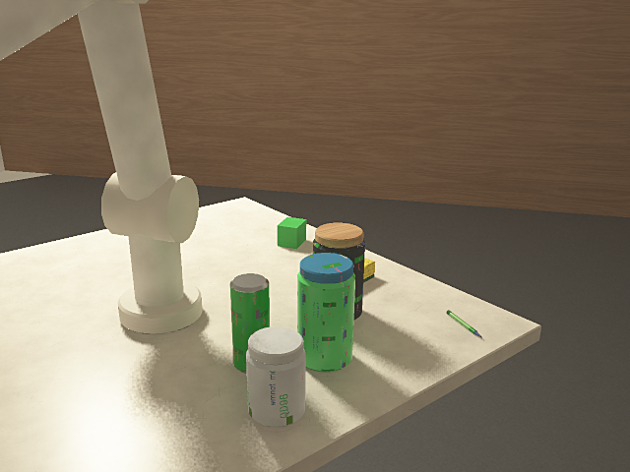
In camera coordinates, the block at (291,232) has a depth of 1258 millimetres.
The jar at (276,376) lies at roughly 710 millimetres from the camera.
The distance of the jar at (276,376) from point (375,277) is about 471 millimetres.
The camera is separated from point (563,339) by 2730 millimetres.
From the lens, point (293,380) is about 721 millimetres away.
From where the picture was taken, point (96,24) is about 743 millimetres away.
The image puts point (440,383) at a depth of 843 millimetres.
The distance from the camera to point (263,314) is 818 millimetres.
